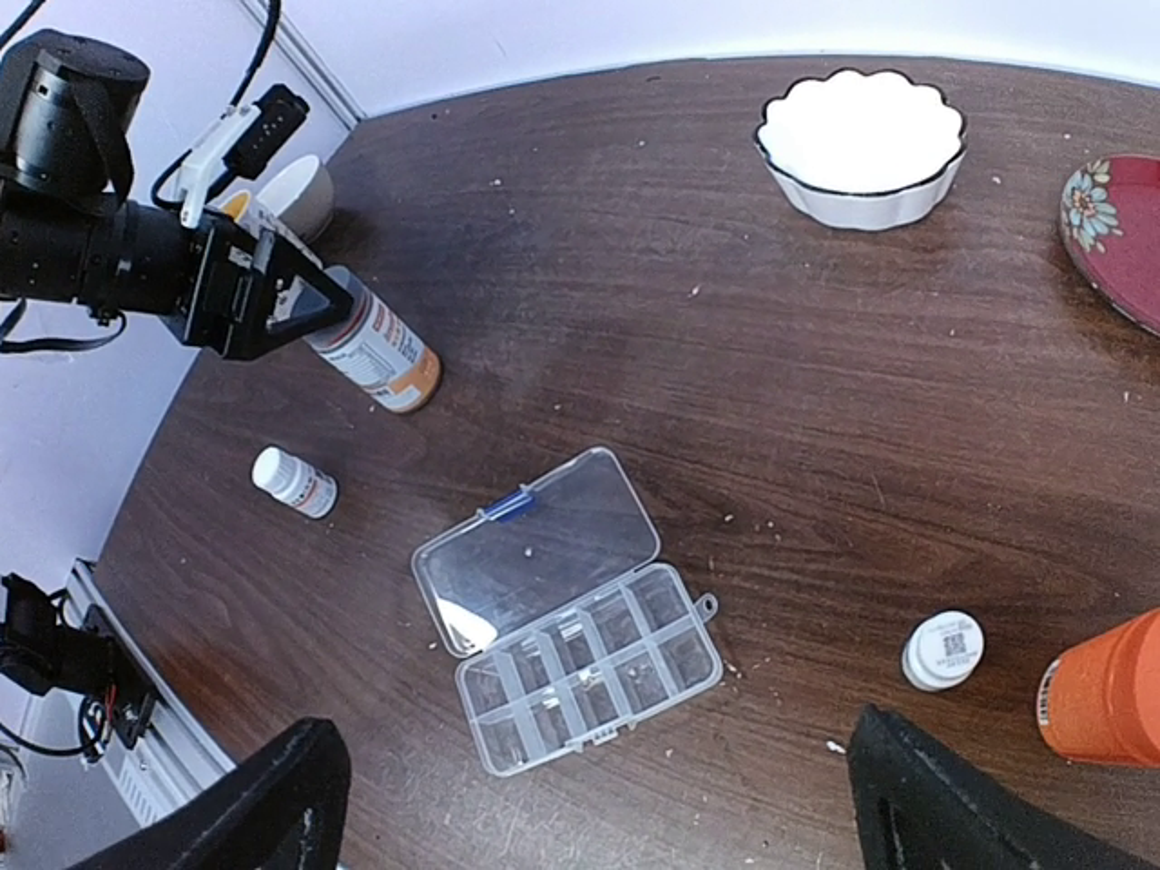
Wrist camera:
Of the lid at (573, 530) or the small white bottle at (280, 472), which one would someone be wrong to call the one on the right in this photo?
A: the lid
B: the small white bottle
B: the small white bottle
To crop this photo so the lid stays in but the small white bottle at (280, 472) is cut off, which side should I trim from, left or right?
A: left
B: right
A: left
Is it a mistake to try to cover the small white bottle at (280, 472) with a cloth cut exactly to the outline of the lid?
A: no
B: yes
A: no
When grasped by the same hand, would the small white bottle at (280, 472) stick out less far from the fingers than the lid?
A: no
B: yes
B: yes
